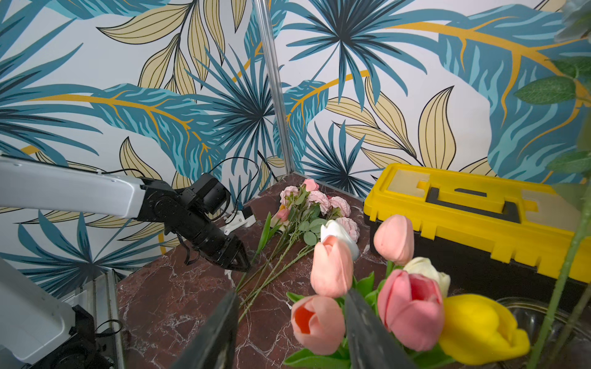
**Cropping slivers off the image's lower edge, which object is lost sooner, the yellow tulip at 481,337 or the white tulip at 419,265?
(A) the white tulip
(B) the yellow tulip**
(B) the yellow tulip

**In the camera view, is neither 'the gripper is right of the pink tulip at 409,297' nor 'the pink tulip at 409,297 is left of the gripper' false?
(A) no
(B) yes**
(A) no

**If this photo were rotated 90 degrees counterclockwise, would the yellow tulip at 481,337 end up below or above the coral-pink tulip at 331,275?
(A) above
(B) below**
(A) above

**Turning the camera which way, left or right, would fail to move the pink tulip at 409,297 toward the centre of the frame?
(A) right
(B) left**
(B) left

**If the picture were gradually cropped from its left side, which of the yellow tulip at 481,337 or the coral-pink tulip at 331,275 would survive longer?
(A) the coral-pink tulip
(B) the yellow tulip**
(B) the yellow tulip

